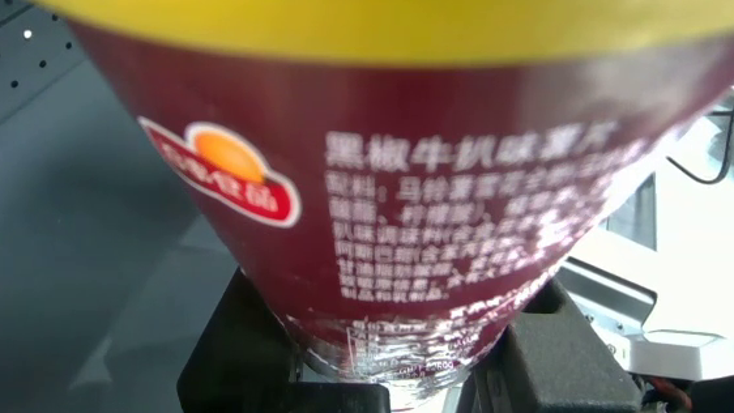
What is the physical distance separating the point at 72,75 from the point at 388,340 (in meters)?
0.351

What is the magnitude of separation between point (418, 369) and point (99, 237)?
24.1cm

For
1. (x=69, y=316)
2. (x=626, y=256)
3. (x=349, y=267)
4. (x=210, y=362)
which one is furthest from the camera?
(x=626, y=256)

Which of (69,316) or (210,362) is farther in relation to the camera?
(69,316)

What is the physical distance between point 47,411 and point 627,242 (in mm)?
433

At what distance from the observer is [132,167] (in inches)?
10.85

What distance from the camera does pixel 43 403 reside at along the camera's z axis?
199mm

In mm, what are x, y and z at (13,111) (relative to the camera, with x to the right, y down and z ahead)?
(-237, -64, 275)

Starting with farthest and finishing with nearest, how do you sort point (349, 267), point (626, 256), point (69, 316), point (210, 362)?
point (626, 256)
point (69, 316)
point (210, 362)
point (349, 267)

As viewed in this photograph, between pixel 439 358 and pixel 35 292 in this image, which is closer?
pixel 439 358

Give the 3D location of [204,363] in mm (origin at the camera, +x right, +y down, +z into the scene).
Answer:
(-27, 26, 70)

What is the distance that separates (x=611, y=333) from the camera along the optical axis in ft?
1.237

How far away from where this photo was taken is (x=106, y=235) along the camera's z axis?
24.8cm

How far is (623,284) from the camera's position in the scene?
374mm

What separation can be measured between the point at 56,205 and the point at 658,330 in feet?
1.530

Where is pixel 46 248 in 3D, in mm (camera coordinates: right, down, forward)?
(-184, 24, 236)

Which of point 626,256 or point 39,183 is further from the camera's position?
point 626,256

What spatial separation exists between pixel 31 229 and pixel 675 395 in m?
0.453

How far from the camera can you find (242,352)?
0.237ft

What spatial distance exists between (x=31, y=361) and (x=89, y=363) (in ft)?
0.089

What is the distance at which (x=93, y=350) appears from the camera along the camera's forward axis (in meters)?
0.215

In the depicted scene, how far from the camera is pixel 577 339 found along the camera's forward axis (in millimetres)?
73

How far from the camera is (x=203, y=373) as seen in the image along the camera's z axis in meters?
0.069
